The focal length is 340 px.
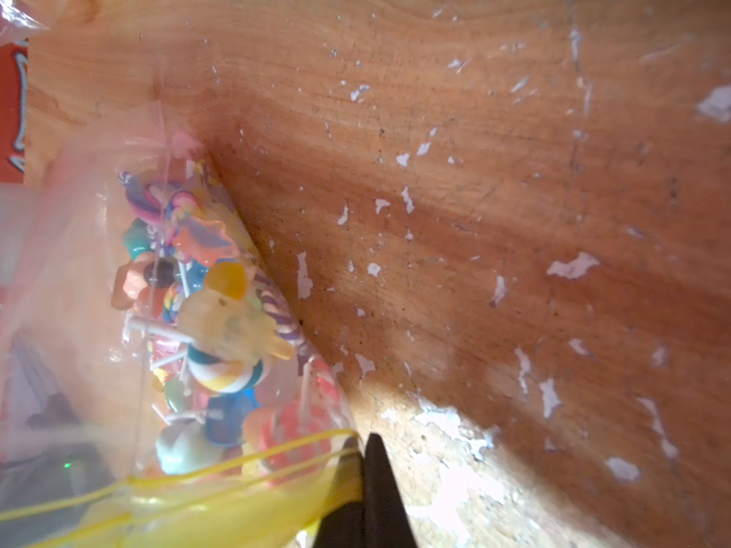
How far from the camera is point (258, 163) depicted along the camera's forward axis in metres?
0.166

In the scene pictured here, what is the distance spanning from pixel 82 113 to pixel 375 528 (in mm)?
378

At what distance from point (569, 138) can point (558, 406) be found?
7.0 cm

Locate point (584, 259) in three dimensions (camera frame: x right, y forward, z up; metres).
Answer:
(0.059, 0.093, 0.004)

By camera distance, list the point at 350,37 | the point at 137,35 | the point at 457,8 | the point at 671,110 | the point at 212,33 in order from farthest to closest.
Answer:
the point at 137,35 > the point at 212,33 > the point at 350,37 > the point at 457,8 > the point at 671,110

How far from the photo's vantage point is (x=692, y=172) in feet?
0.260

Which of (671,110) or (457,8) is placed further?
(457,8)

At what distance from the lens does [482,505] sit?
11.4cm

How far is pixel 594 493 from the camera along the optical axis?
9.6cm

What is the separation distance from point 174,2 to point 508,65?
0.210 meters

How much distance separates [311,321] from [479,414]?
0.076 meters

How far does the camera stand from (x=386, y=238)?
128mm

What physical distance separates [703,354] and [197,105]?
0.763 feet

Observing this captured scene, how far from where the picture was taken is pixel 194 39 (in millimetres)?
191

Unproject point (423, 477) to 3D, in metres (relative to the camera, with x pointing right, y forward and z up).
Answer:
(0.020, 0.126, -0.067)

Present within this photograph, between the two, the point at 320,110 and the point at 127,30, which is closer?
the point at 320,110

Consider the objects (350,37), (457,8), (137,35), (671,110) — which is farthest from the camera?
(137,35)

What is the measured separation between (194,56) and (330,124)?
115 millimetres

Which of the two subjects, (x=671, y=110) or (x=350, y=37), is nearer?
(x=671, y=110)

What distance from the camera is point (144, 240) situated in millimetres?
147

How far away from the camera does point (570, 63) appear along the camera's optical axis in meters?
0.091

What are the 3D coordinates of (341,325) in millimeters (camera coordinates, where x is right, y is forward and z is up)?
(-10, 142, -19)

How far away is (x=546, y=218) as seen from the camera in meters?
0.097
